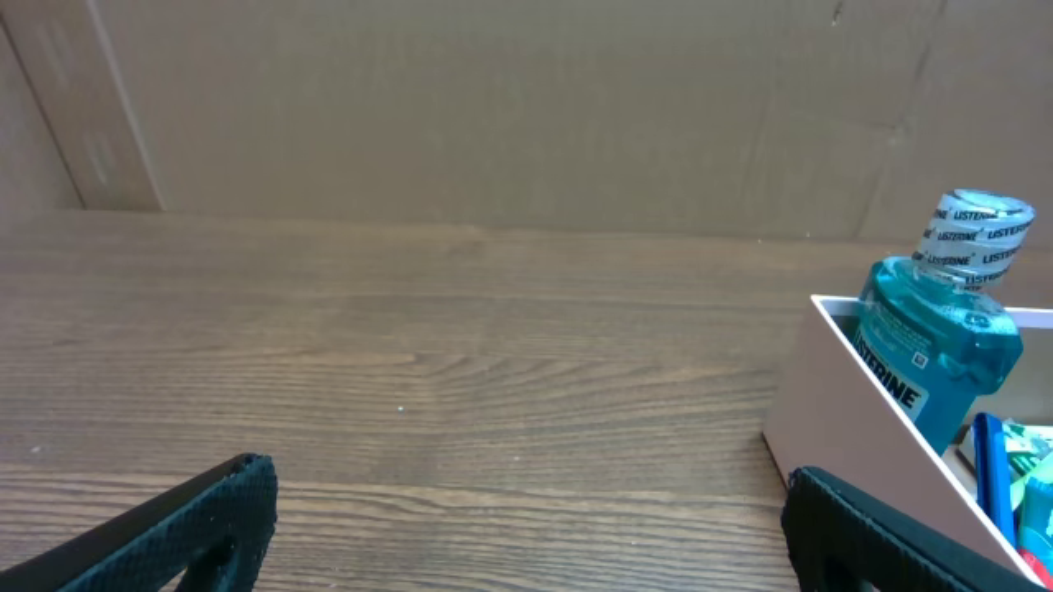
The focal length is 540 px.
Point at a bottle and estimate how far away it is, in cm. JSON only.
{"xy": [938, 344], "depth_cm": 22.4}
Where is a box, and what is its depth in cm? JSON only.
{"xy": [839, 428], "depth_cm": 25.1}
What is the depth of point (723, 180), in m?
0.584
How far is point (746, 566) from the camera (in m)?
0.263
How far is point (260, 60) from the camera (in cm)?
52.5
